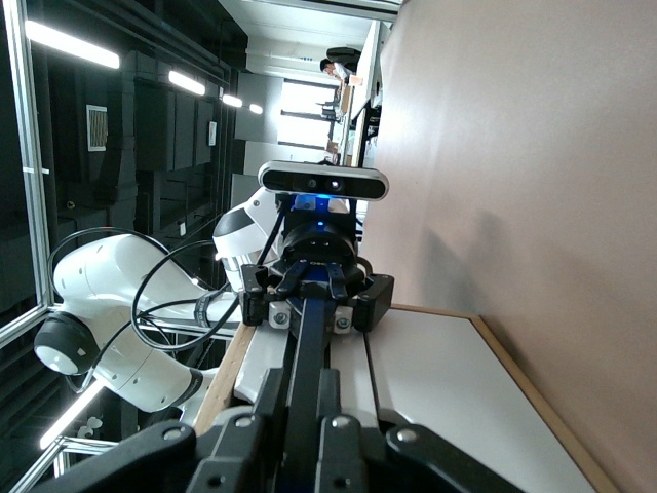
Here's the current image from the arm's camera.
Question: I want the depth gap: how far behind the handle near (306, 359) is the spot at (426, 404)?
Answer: 5.5 cm

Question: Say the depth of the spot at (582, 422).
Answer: 22.3 cm

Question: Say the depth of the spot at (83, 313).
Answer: 55.7 cm

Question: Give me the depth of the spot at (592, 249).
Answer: 23.3 cm

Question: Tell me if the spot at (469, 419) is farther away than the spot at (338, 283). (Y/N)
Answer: N

